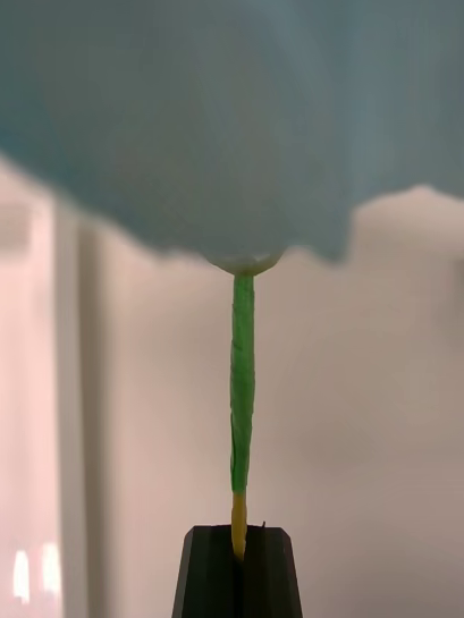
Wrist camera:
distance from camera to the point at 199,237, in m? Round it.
Roughly 0.24 m.
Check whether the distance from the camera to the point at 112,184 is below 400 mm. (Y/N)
Y.
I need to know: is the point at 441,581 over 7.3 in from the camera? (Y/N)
Y.
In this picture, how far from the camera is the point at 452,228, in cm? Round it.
Roughly 24 cm.
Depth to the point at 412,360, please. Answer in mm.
Roughly 246 mm.
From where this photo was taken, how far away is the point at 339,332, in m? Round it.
Roughly 0.25 m.
